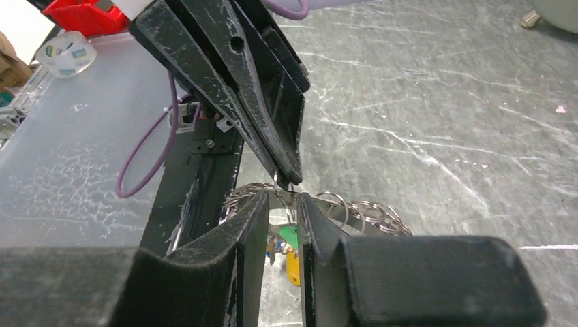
depth reading for the spot at pixel (452, 181)	359 mm.
depth gap the spot at pixel (343, 46) vs the spot at pixel (178, 233)	149 mm.
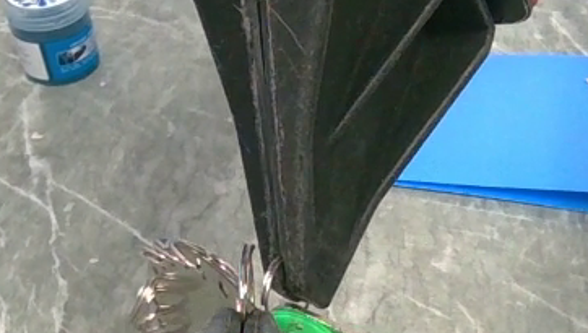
depth reading for the spot at pixel (5, 216)	479 mm.
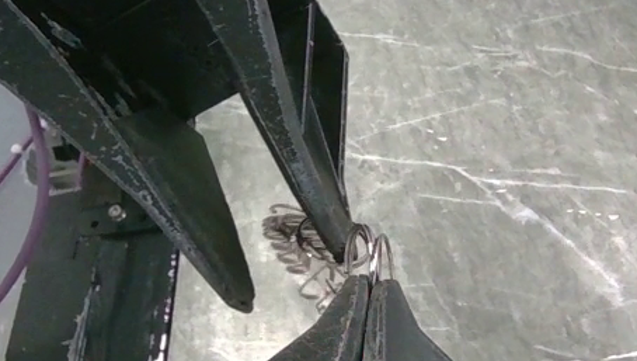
depth reading for the spot at pixel (451, 47)	541 mm.
